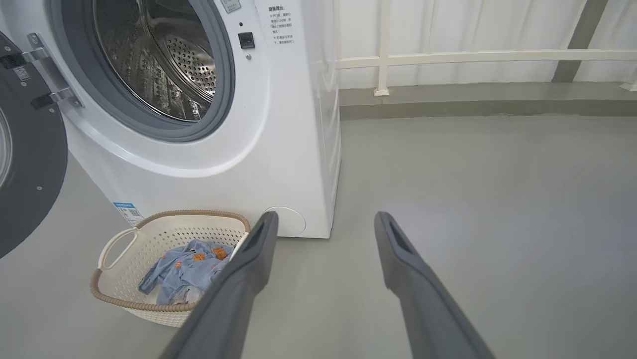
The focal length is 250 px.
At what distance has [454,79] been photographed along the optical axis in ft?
3.866

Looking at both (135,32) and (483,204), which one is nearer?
(135,32)

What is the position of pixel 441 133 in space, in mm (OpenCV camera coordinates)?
(482, -171, 958)

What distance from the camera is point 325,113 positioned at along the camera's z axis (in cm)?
47.8

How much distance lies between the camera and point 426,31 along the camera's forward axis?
1023mm

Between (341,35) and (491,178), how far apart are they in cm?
82.2

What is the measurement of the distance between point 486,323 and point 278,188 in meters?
0.445

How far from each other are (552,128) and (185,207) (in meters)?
1.261

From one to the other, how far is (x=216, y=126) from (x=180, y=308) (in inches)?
12.11

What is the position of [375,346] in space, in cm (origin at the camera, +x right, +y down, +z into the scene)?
(9.9, 28.4, 41.1)

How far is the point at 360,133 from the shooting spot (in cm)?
103.6

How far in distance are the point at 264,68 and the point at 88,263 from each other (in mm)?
709

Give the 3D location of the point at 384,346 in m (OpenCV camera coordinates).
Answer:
(0.113, 0.283, 0.410)

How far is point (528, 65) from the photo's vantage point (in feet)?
3.542

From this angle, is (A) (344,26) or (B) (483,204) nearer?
(B) (483,204)

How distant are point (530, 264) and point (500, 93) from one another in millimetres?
846

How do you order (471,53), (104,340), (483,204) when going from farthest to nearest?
(471,53) → (483,204) → (104,340)

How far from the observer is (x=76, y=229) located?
752 millimetres

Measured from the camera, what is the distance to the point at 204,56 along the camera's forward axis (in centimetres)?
61.8

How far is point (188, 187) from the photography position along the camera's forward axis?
21.22 inches

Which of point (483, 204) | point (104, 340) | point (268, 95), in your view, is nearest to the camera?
point (268, 95)

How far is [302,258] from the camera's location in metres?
0.572
